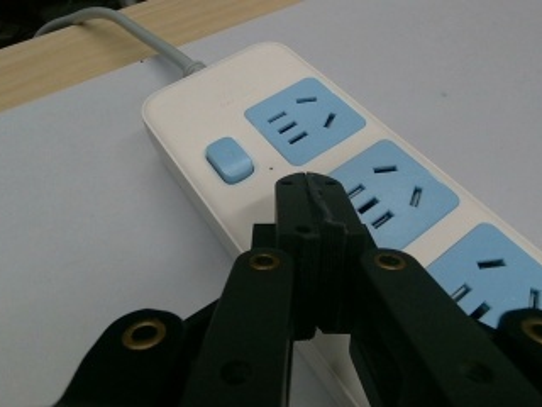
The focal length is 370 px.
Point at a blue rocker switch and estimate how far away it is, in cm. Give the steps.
Pixel: (229, 158)
Edge pixels: (217, 171), (241, 149)
Size in pixels = sqrt((241 - 217)**2 + (171 - 149)**2) = 33 px
Physical size ~ 1.1 cm
Distance = focal length * physical size / size in pixels = 370 * 1.1 / 33 = 12.3 cm
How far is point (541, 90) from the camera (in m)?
0.178
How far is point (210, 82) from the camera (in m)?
0.150
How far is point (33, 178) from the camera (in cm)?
16.4
